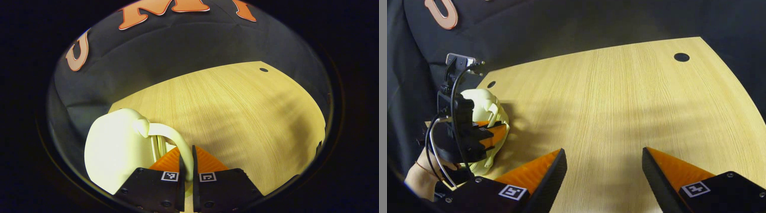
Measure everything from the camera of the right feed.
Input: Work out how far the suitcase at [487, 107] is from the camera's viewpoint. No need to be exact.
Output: 409 mm
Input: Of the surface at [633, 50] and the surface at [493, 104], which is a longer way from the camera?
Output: the surface at [633, 50]
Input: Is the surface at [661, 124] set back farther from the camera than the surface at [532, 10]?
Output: no
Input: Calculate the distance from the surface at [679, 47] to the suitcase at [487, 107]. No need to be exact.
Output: 655 mm
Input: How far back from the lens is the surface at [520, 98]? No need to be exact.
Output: 566 mm
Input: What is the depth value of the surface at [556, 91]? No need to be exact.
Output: 522 mm
